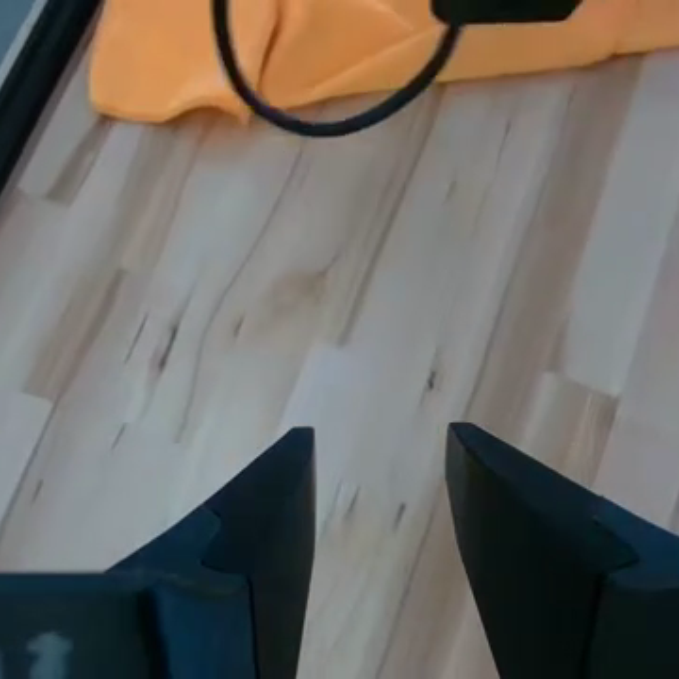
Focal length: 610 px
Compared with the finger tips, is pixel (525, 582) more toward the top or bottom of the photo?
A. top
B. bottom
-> B.
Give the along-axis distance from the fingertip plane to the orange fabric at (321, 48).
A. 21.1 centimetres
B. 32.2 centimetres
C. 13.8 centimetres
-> B.
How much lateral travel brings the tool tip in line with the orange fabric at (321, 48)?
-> left: 1.1 centimetres
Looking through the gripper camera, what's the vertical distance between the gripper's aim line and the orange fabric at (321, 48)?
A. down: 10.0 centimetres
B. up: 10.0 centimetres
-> B.
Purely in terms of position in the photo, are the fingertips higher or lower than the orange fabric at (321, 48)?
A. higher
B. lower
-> B.
